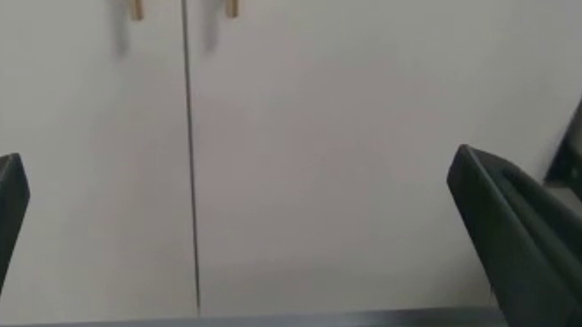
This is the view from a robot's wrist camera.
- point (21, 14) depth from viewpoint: 49.5 centimetres
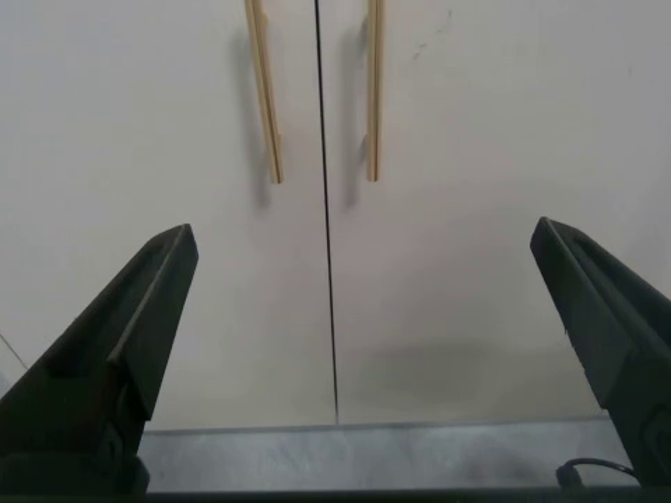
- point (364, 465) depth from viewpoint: 78.1 centimetres
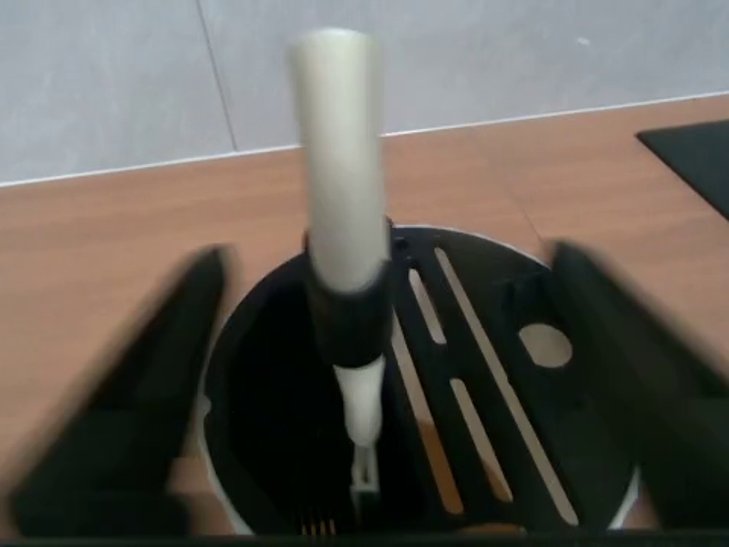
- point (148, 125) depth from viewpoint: 61.0 centimetres
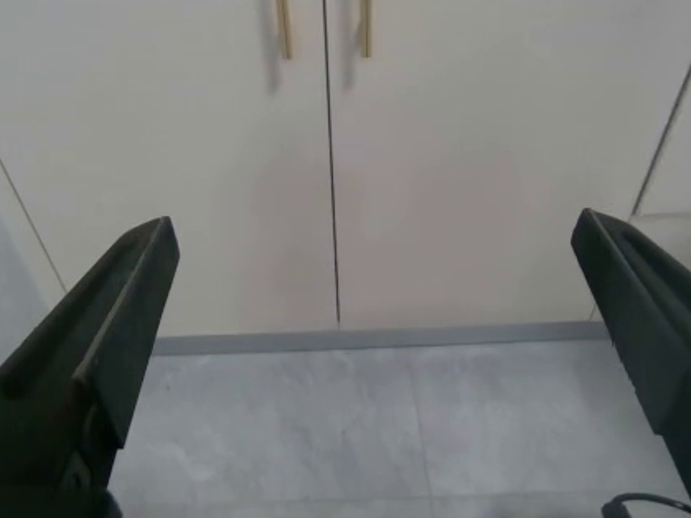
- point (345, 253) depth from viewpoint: 78.4 centimetres
